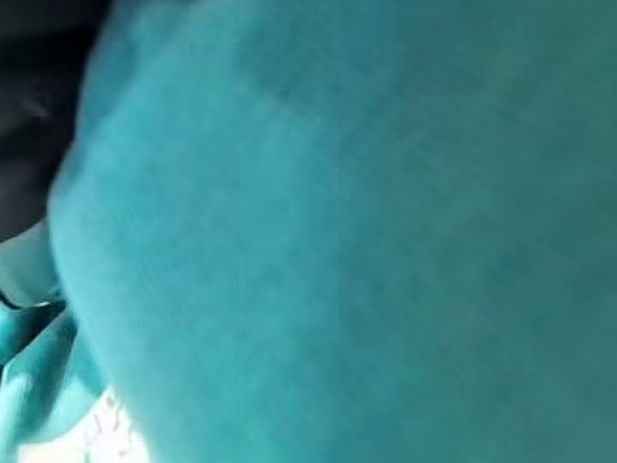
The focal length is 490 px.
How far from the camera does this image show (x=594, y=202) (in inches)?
2.36

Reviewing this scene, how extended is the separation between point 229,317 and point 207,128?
0.027 m

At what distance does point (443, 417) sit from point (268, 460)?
0.084ft

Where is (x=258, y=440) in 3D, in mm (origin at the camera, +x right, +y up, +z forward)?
(-7, -31, 73)

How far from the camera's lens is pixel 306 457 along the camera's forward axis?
6.9 centimetres

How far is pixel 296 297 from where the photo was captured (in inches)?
2.62

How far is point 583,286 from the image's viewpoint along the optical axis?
6.1 centimetres

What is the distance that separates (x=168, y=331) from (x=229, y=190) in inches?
1.05

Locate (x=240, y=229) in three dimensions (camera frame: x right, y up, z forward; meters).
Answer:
(-0.009, 0.000, 0.066)

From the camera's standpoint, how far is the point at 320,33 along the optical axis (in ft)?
0.203

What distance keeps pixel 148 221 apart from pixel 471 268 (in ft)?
0.148

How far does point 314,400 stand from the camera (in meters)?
0.068

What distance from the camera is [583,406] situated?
0.061 m

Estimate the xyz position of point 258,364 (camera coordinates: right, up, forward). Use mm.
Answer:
(-7, -19, 71)

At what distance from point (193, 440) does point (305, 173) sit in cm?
4.8

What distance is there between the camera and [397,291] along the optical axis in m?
0.066

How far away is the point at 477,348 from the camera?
6.4 centimetres

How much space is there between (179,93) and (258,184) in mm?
17

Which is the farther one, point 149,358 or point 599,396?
point 149,358
